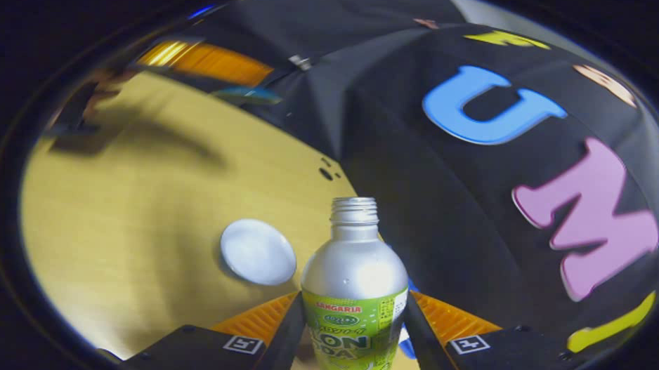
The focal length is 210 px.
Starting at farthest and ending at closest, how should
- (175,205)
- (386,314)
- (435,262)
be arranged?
(435,262), (175,205), (386,314)

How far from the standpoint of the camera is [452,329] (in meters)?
0.07

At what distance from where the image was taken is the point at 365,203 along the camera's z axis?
0.12 m

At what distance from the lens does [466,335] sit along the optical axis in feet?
0.19

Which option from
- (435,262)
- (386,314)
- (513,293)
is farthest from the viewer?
(435,262)

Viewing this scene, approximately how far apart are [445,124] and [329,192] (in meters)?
0.37

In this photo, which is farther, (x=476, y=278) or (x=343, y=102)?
(x=343, y=102)

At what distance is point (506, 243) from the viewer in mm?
308

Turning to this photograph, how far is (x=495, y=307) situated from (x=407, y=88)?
2.339 ft

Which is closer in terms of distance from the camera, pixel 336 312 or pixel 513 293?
pixel 336 312

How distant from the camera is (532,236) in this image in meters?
0.27

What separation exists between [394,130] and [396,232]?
1.114 ft

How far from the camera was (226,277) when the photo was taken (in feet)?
0.56

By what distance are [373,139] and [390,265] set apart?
0.60 metres

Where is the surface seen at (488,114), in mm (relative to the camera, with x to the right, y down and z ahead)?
(397, -244, 401)

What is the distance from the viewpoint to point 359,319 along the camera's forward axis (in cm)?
9.1

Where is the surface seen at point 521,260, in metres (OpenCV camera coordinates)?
(0.395, 0.149, 0.267)

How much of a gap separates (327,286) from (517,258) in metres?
0.44

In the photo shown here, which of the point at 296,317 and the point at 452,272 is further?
the point at 452,272

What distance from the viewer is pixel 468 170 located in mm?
419

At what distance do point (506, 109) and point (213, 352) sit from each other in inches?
26.77

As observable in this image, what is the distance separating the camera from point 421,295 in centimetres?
11.6

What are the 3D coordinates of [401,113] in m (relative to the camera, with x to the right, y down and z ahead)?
(0.212, -0.266, 0.603)
